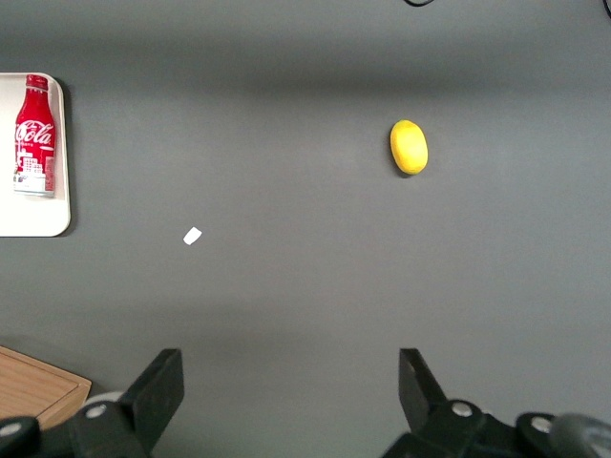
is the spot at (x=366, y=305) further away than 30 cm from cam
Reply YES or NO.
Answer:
YES.
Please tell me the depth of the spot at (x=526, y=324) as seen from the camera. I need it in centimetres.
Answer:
60.5 cm.
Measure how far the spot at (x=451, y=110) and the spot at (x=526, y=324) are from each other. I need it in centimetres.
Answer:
35.8 cm.
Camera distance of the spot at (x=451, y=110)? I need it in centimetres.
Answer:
56.5 cm.
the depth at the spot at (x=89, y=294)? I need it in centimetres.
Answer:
58.8 cm.
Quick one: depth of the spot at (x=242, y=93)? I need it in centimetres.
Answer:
55.7 cm.
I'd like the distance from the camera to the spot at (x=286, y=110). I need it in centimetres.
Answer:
56.0 cm.
